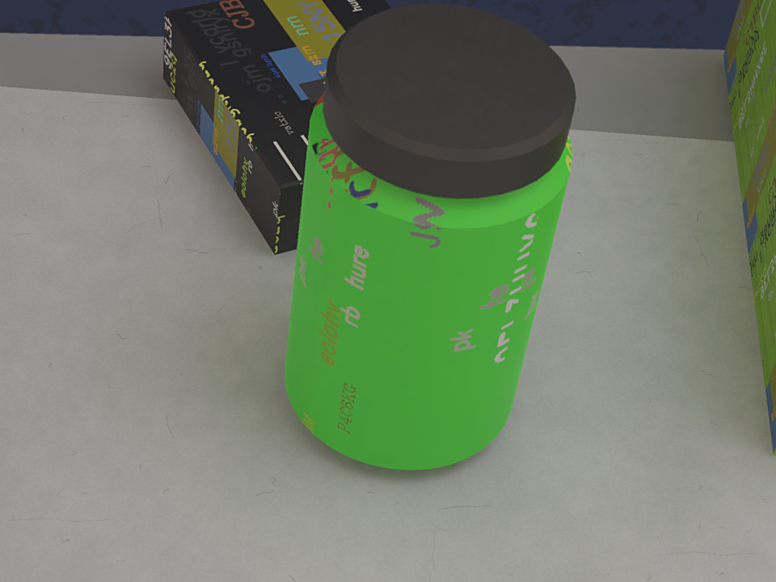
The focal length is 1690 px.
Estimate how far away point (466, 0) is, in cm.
89.1
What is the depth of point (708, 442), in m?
0.478
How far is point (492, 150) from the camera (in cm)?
38.0
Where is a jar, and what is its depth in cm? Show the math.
Pixel: (425, 232)
Edges: (300, 224), (551, 249)
Size in the image = sqrt((551 - 300)^2 + (249 - 224)^2) = 252 px
Physical size: about 6.3 cm
Depth = focal length * physical size / size in the image = 1690 * 6.3 / 252 = 42.2 cm
